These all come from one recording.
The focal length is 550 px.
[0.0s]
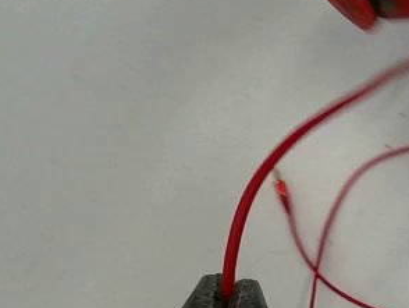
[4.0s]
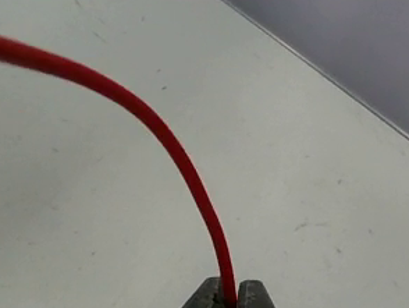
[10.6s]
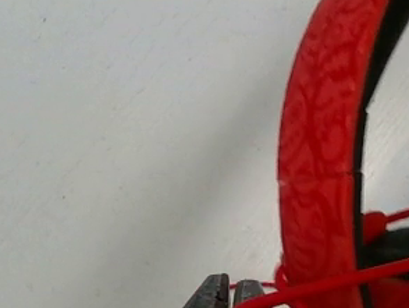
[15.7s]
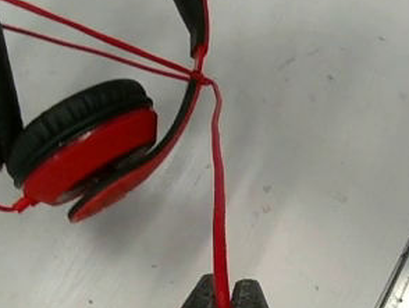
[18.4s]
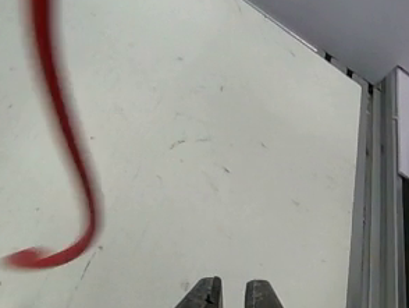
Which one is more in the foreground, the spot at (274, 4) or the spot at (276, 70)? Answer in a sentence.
Between the spot at (274, 4) and the spot at (276, 70), the one more in the foreground is the spot at (276, 70).

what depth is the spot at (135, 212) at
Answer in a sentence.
The spot at (135, 212) lies at roughly 30.2 cm from the camera.

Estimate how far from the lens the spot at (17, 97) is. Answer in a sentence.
The distance between the lens and the spot at (17, 97) is 31.5 cm.

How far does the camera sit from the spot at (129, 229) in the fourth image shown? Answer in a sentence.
Relative to the camera, the spot at (129, 229) in the fourth image shown sits at a depth of 40.8 cm.

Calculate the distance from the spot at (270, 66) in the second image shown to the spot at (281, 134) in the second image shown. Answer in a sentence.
Measured point to point, the spot at (270, 66) in the second image shown and the spot at (281, 134) in the second image shown are 10.4 cm apart.

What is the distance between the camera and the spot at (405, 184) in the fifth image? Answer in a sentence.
Relative to the camera, the spot at (405, 184) in the fifth image sits at a depth of 46.9 cm.

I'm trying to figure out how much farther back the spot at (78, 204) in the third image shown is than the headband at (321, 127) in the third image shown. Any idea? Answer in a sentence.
Taking the headband at (321, 127) in the third image shown as the reference, the spot at (78, 204) in the third image shown is farther away by 27.5 cm.

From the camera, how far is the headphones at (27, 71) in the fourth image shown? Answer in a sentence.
In camera coordinates, the headphones at (27, 71) in the fourth image shown has a depth of 48.1 cm.

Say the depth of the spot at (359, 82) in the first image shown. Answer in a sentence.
The depth of the spot at (359, 82) in the first image shown is 38.4 cm.

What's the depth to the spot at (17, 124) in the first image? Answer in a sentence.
The spot at (17, 124) in the first image appears at a camera distance of 47.2 cm.

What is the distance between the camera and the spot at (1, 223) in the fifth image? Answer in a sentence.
The distance between the lens and the spot at (1, 223) in the fifth image is 25.8 cm.

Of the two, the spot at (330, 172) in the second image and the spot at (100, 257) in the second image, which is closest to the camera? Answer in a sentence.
Between the spot at (330, 172) in the second image and the spot at (100, 257) in the second image, the lens is nearest to the spot at (100, 257) in the second image.

